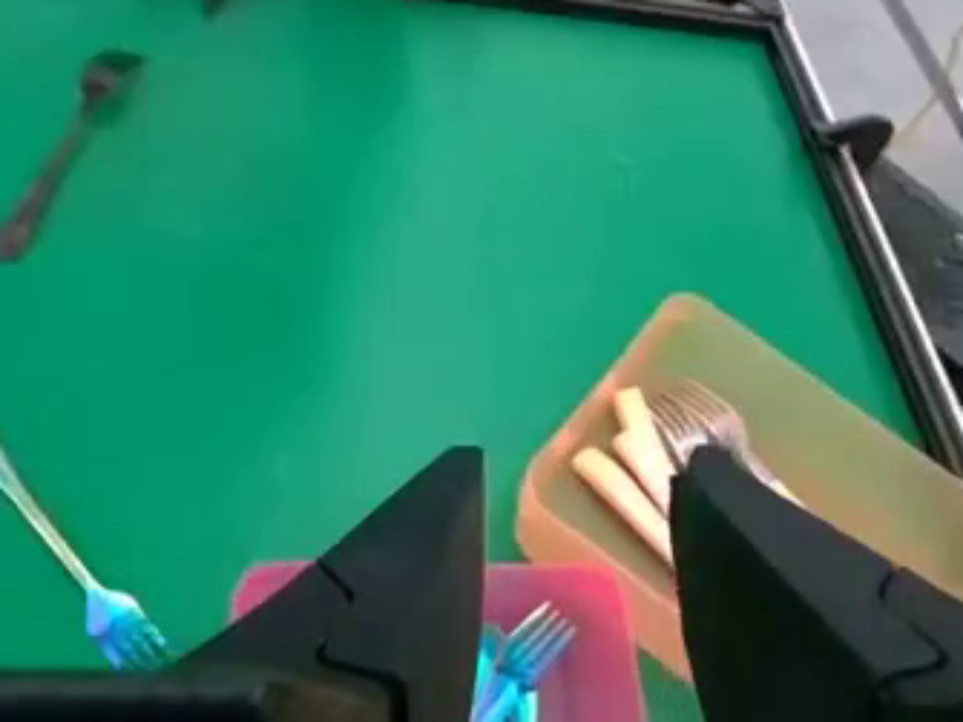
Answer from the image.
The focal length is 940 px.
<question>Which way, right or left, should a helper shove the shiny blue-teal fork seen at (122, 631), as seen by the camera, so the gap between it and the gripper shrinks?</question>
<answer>right</answer>
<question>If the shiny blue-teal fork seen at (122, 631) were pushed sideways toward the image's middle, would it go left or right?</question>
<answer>right</answer>
